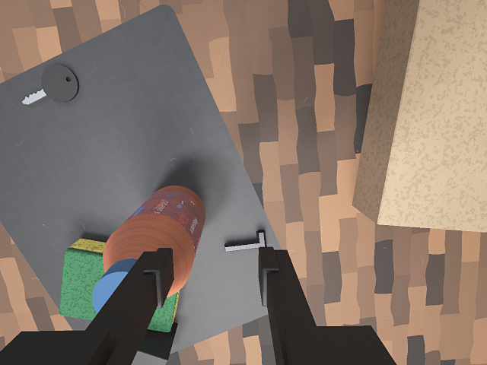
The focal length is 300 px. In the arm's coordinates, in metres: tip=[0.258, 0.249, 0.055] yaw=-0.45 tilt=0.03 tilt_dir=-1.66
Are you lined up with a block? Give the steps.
Block: pixel (155, 347)
Where the gripper would land: (226, 186)
Gap right in the picture ≈ -0.060 m
Gap up in the picture ≈ -0.129 m
Picture right, in the arm's axes = (cos(yaw), sin(yaw)) = (cos(-0.45), sin(-0.45)) = (0.900, -0.435)
Picture up, in the arm's axes = (-sin(yaw), cos(yaw)) = (0.435, 0.900)
Move = gap right × picture right + gap up × picture up = -0.060 × (0.900, -0.435) + (-0.129) × (0.435, 0.900) = (-0.110, -0.090) m
Target = tip + move = (0.258, 0.249) + (-0.110, -0.090) = (0.148, 0.159) m
Length of the move = √((-0.110)² + (-0.090)²) = 0.142 m
Lined up (within 0.02 m)? 0.142 ≥ 0.02, so no
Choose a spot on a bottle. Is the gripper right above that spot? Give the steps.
Bottle: pixel (151, 232)
Where the gripper would land: (226, 186)
Gap right in the picture ≈ -0.040 m
Gap up in the picture ≈ -0.003 m
Picture right, in the arm's axes = (cos(yaw), sin(yaw)) = (cos(-0.45), sin(-0.45)) = (0.900, -0.435)
Picture up, in the arm's axes = (-sin(yaw), cos(yaw)) = (0.435, 0.900)
Move = gap right × picture right + gap up × picture up = -0.040 × (0.900, -0.435) + (-0.003) × (0.435, 0.900) = (-0.037, 0.015) m
Target = tip + move = (0.258, 0.249) + (-0.037, 0.015) = (0.221, 0.264) m
Length of the move = √((-0.037)² + 0.015²) = 0.040 m
Lined up (within 0.02 m)? 0.040 ≥ 0.02, so no
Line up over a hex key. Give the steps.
Hex key: pixel (249, 243)
Where the gripper would land: (226, 186)
Gap right in the picture ≈ 0.020 m
Gap up in the picture ≈ -0.050 m
Picture right, in the arm's axes = (cos(yaw), sin(yaw)) = (cos(-0.45), sin(-0.45)) = (0.900, -0.435)
Picture up, in the arm's axes = (-sin(yaw), cos(yaw)) = (0.435, 0.900)
Move = gap right × picture right + gap up × picture up = 0.020 × (0.900, -0.435) + (-0.050) × (0.435, 0.900) = (-0.004, -0.054) m
Target = tip + move = (0.258, 0.249) + (-0.004, -0.054) = (0.254, 0.195) m
Length of the move = √((-0.004)² + (-0.054)²) = 0.054 m
Lined up before moving (within 0.02 m)? 0.054 ≥ 0.02, so no
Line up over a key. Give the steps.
Key: pixel (56, 85)
Where the gripper would land: (226, 186)
Gap right in the picture ≈ -0.133 m
Gap up in the picture ≈ 0.085 m
Picture right, in the arm's axes = (cos(yaw), sin(yaw)) = (cos(-0.45), sin(-0.45)) = (0.900, -0.435)
Picture up, in the arm's axes = (-sin(yaw), cos(yaw)) = (0.435, 0.900)
Move = gap right × picture right + gap up × picture up = -0.133 × (0.900, -0.435) + 0.085 × (0.435, 0.900) = (-0.083, 0.134) m
Target = tip + move = (0.258, 0.249) + (-0.083, 0.134) = (0.175, 0.383) m
Length of the move = √((-0.083)² + 0.134²) = 0.158 m
Lined up before moving (within 0.02 m)? 0.158 ≥ 0.02, so no
